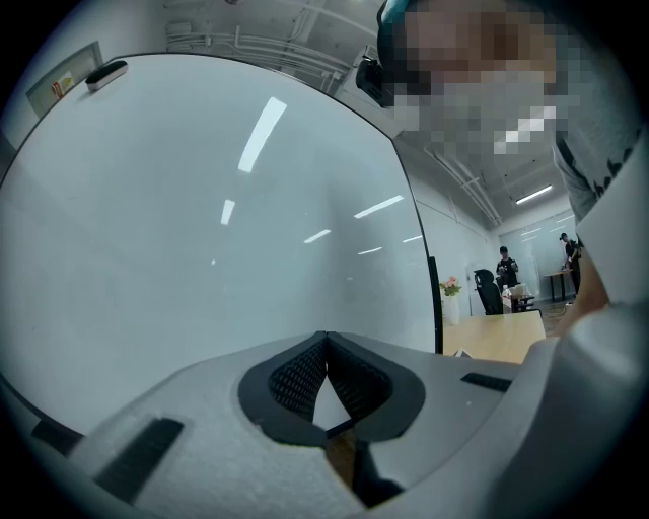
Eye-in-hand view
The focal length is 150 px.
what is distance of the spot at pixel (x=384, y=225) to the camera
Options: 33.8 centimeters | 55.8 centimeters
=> 33.8 centimeters
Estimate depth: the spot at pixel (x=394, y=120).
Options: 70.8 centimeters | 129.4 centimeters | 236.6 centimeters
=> 129.4 centimeters
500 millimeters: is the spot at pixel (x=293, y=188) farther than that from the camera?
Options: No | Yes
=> No
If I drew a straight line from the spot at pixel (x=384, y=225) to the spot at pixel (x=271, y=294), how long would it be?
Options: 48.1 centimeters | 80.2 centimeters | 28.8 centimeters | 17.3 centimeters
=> 28.8 centimeters
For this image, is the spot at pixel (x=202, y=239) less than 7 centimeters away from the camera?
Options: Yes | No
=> No
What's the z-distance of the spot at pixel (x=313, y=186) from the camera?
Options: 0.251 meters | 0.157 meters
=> 0.251 meters
